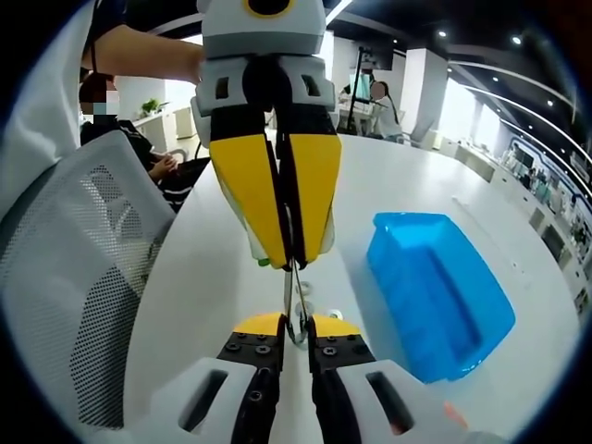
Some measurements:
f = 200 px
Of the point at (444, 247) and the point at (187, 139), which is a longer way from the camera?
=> The point at (187, 139) is deeper.
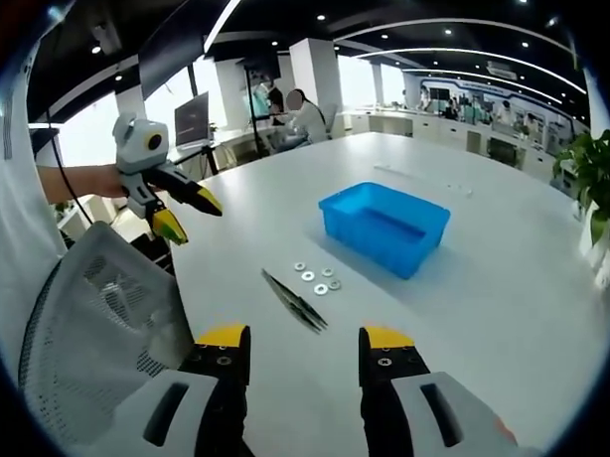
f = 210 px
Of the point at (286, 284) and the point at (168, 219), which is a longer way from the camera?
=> The point at (286, 284) is deeper.
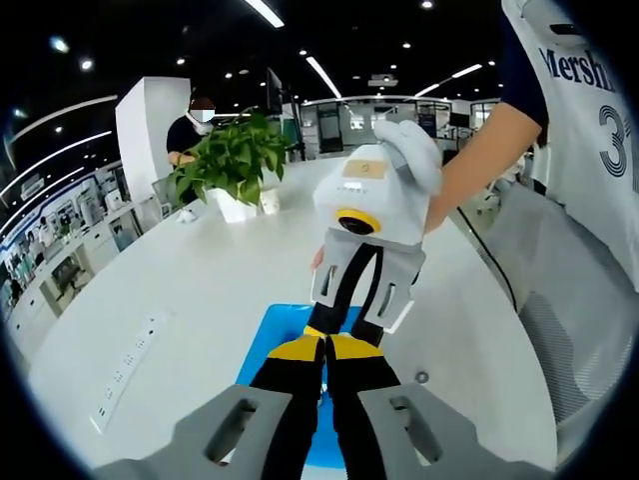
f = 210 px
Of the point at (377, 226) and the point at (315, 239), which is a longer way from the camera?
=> The point at (315, 239) is deeper.
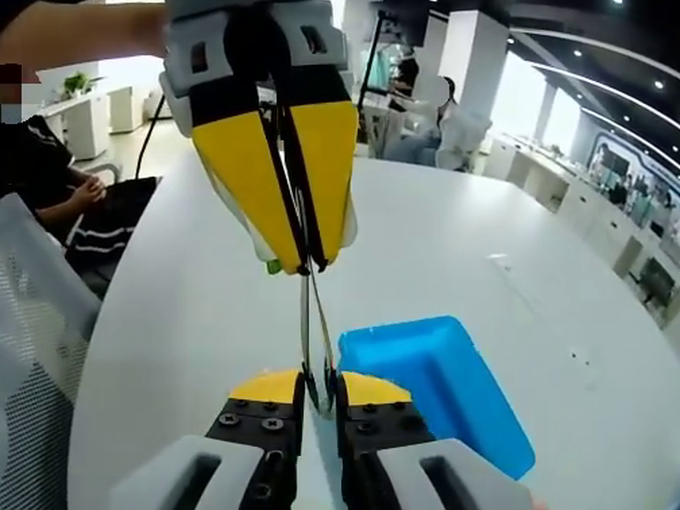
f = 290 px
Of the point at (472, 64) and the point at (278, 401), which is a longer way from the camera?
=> The point at (472, 64) is deeper.
